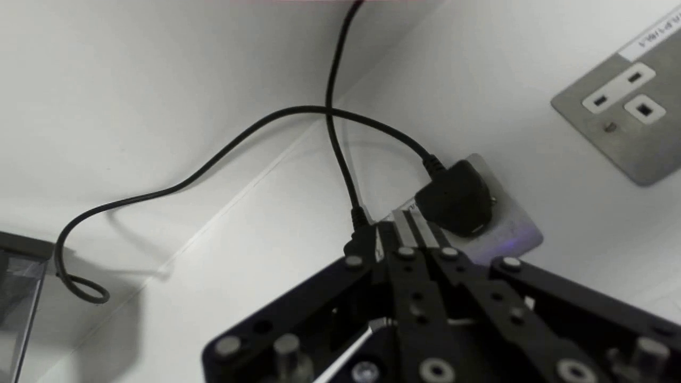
<question>I need to know: is the point at 202,294 nearer the camera than the grey metal double socket plate @ 505,234 is?</question>
<answer>No</answer>
<question>Depth ordering question: the point at 588,298 in front of the point at 468,223 relative to the camera?</question>
<answer>Yes</answer>
<question>Out of the point at 400,125 and the point at 670,117, which is closer in? Reply in plain English.</question>
<answer>The point at 670,117 is the nearer one.</answer>
<question>Work out whether the point at 671,290 or the point at 405,30 is the more distant one. Reply in plain English.</question>
<answer>The farther one is the point at 405,30.</answer>
<question>How far is the grey metal double socket plate @ 505,234 away from the point at 588,298? A rough figure will do. Reply in plain English.</question>
<answer>About 6 inches apart.</answer>
<question>If you measured straight from the point at 202,294 to the point at 468,223 with a ruler, what would you get? A rough figure will do. Reply in plain English.</question>
<answer>Straight line: 14 inches.</answer>
